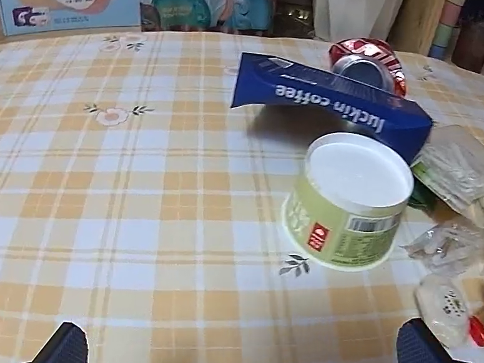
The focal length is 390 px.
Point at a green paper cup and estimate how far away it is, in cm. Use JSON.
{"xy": [347, 202], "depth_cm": 21.6}
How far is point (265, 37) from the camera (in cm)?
49.6
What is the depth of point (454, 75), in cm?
50.8
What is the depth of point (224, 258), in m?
0.239
